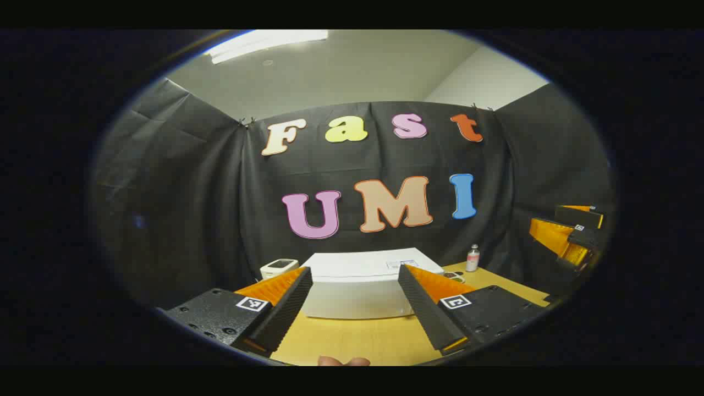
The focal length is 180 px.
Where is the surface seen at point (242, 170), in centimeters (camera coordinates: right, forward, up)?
(-61.7, 83.0, 20.1)

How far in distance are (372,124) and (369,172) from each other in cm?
30.3

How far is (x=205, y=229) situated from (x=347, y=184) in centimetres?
74.9

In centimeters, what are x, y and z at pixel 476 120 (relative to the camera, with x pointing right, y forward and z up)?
(76.1, 76.9, 57.1)

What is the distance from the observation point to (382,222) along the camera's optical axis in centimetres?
80.2

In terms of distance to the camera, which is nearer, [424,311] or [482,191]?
[424,311]

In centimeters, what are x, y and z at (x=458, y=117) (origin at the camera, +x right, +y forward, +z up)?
(63.5, 79.7, 57.5)

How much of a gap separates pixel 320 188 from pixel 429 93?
1.769 meters

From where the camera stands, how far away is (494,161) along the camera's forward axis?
68.5 cm

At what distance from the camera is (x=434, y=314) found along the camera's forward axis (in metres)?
0.063

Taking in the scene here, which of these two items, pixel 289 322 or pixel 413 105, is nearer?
pixel 289 322

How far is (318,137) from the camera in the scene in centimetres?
82.9

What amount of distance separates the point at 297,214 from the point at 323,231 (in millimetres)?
154

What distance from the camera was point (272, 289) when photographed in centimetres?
9.2

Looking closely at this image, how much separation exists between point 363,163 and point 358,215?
281 millimetres

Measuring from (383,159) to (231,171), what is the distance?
830 millimetres

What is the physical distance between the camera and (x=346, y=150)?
0.825 m

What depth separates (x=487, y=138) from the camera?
0.724m

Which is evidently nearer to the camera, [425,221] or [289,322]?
[289,322]

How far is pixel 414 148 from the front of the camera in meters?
0.818

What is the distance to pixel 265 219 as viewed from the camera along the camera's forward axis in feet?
2.695
